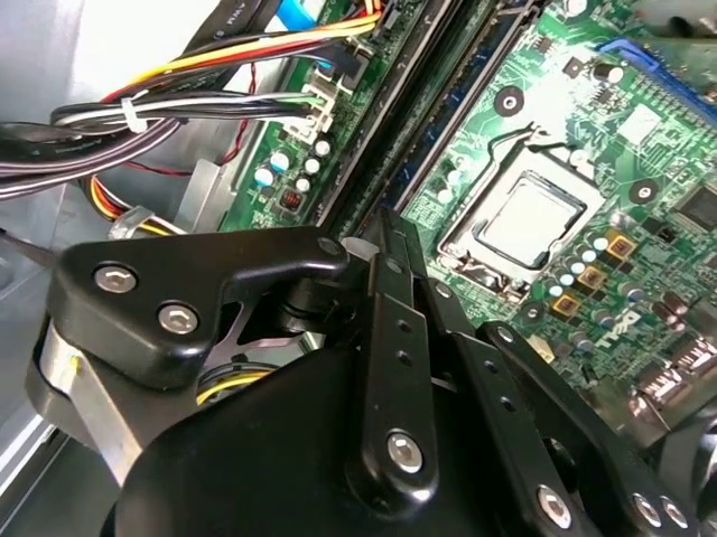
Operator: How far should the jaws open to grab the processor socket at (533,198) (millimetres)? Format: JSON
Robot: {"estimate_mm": 51}
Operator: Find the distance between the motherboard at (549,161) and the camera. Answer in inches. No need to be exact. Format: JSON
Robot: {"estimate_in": 7}
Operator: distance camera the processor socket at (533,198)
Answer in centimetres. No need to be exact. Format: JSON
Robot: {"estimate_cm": 19}
